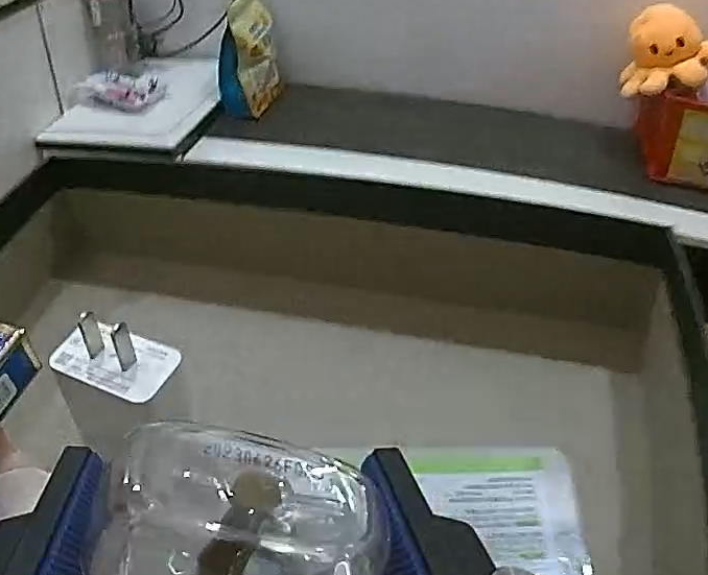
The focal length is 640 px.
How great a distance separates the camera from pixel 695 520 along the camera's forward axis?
0.157 meters

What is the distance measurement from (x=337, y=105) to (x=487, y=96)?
11.76 inches

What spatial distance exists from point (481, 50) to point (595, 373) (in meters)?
1.052

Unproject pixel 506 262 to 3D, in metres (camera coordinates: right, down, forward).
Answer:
(0.062, -0.010, 0.255)

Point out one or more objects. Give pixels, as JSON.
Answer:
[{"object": "clear glass jar", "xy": [252, 534]}]

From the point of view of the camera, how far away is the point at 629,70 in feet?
3.336

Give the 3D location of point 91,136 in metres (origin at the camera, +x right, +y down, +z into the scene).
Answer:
(-0.447, -0.268, 1.032)

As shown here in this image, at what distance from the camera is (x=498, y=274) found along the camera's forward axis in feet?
0.847

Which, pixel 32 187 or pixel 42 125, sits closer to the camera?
pixel 32 187

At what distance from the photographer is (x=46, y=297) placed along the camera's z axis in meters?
0.270

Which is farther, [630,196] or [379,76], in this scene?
[379,76]

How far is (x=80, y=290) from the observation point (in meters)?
0.277

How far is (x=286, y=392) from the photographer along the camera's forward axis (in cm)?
23.6

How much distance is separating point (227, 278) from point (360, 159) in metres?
0.778

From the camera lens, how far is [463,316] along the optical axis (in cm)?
26.7

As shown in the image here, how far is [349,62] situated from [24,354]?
3.874 ft

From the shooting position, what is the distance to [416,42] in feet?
3.892

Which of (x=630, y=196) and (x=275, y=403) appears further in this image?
(x=630, y=196)
